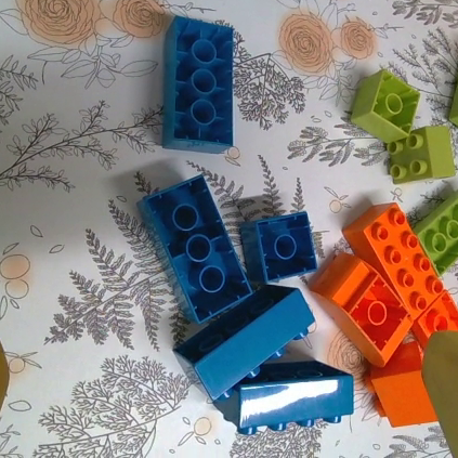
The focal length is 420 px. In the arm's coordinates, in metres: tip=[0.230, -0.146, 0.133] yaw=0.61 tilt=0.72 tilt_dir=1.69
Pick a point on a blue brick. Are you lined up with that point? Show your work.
Blue brick: pixel (207, 276)
Spot straight below the gripper: (119, 308)
Gap right in the picture ~ 0.039 m
Gap up in the picture ~ 0.016 m
Picture right, in the arm's axes = (cos(yaw), sin(yaw)) = (cos(0.61), sin(0.61)) = (0.820, 0.573)
Picture up, in the arm's axes = (-sin(yaw), cos(yaw)) = (-0.573, 0.820)
Move = gap right * picture right + gap up * picture up = 0.039 * (0.820, 0.573) + 0.016 * (-0.573, 0.820) = (0.023, 0.035) m
Target = tip + move = (0.230, -0.146) + (0.023, 0.035) = (0.253, -0.111) m
Distance to move = sqrt(0.023**2 + 0.035**2) = 0.042 m
Lined up (within 0.02 m)? 0.042 >= 0.02, so no
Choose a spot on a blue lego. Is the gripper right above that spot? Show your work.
Blue lego: pixel (252, 332)
Spot straight below the gripper: (119, 308)
Gap right in the picture ~ 0.055 m
Gap up in the picture ~ -0.010 m
Picture right, in the arm's axes = (cos(yaw), sin(yaw)) = (cos(0.61), sin(0.61)) = (0.820, 0.573)
Picture up, in the arm's axes = (-sin(yaw), cos(yaw)) = (-0.573, 0.820)
Move = gap right * picture right + gap up * picture up = 0.055 * (0.820, 0.573) + (-0.010) * (-0.573, 0.820) = (0.051, 0.023) m
Target = tip + move = (0.230, -0.146) + (0.051, 0.023) = (0.281, -0.123) m
Distance to move = sqrt(0.051**2 + 0.023**2) = 0.056 m
Lined up (within 0.02 m)? 0.056 >= 0.02, so no
